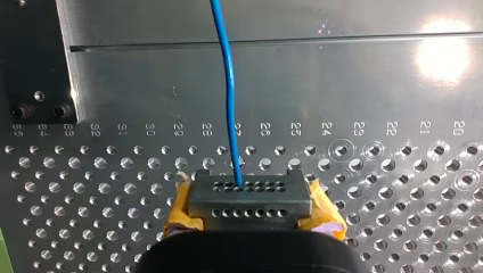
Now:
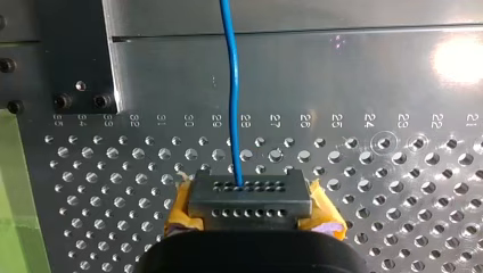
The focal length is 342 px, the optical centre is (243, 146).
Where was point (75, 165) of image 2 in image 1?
[37, 175]
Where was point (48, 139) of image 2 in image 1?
[8, 149]
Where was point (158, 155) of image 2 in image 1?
[121, 164]
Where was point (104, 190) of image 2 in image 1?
[67, 200]
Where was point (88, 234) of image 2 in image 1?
[53, 244]
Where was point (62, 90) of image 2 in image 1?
[20, 100]
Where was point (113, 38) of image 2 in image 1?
[71, 47]
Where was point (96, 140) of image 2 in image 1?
[57, 150]
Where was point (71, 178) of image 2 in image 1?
[33, 188]
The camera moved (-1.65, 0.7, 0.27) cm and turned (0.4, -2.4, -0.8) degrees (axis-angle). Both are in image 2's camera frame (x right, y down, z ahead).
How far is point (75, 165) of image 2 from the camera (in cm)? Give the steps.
Same point in image 1: (37, 175)
Lens distortion: small
Corrected for the turn = (37, 175) rotated by (-0.4, 2.4, 0.8) degrees = (56, 174)
Disparity in x = 56 - 75 = -19 px
Pixels from centre = 56 - 243 = -187 px
Depth = (focal length × move right - pixels from centre × move ahead) / disparity = (342 × (-1.65) - (-187) × 0.27) / (-19) = (-564.3 - (-50.49)) / (-19) = -513.81 / (-19) = 27.0 cm
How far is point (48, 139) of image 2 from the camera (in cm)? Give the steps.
Same point in image 1: (8, 149)
Lens distortion: small
Corrected for the turn = (8, 149) rotated by (-0.4, 2.4, 0.8) degrees = (28, 148)
Disparity in x = 28 - 48 = -20 px
Pixels from centre = 28 - 243 = -215 px
Depth = (focal length × move right - pixels from centre × move ahead) / disparity = (342 × (-1.65) - (-215) × 0.27) / (-20) = (-564.3 - (-58.05)) / (-20) = -506.25 / (-20) = 25.3 cm
